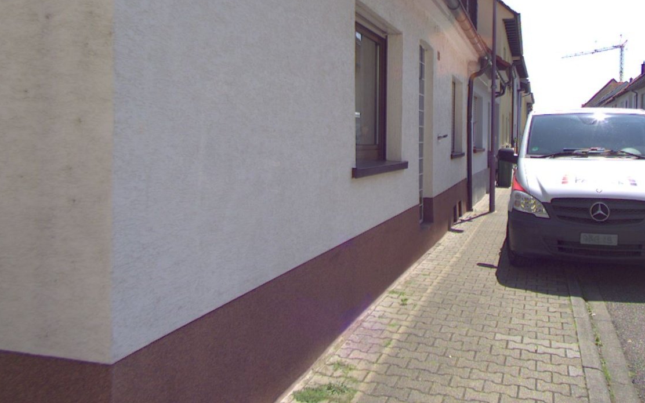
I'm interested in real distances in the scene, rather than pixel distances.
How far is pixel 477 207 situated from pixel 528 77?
32028 millimetres

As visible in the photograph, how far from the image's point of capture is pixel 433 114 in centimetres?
766

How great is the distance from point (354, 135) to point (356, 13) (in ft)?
3.44

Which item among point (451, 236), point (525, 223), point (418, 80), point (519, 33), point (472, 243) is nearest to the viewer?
point (525, 223)

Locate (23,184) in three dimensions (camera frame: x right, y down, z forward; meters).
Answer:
(-1.08, -0.06, 2.18)

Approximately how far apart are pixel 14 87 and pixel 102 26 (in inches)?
17.4

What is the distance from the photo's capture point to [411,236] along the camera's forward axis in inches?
255

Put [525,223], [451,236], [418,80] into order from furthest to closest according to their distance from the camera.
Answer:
[451,236], [418,80], [525,223]

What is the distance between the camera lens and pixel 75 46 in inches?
81.3

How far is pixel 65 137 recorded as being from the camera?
212 centimetres

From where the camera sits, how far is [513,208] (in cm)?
681

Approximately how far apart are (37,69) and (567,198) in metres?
5.18

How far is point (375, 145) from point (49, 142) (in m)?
4.09

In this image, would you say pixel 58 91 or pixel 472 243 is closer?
pixel 58 91

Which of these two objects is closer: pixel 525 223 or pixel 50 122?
pixel 50 122

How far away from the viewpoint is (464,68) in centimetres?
1094

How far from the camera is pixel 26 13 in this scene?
6.97 ft

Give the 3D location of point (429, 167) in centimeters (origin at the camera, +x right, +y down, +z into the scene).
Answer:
(147, -44, 771)

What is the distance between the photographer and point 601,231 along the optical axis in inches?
221

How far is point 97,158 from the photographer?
2070mm

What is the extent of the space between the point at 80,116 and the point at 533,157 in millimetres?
5531

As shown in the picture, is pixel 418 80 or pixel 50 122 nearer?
pixel 50 122

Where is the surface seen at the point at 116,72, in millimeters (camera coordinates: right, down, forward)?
(-709, -436, 2035)
